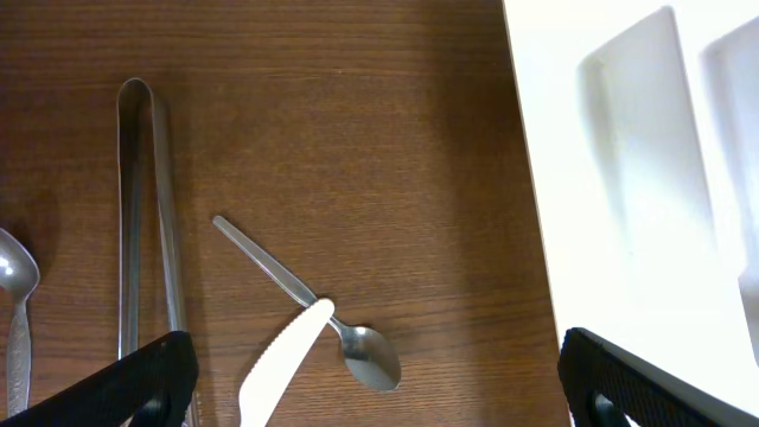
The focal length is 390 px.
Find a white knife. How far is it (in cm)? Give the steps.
Pixel: (267, 380)
Opposite edges: (266, 351), (296, 370)
Size in the image = √((296 − 266)² + (370 − 351)²) = 36 px
Real size ≈ 2.0 cm
Depth = focal length × real size / size in the image = 390 × 2.0 / 36 = 21.7 cm
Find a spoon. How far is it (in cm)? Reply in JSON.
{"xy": [372, 362], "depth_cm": 21.0}
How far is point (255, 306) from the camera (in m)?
0.22
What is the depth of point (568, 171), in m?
0.24
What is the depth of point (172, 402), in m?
0.09
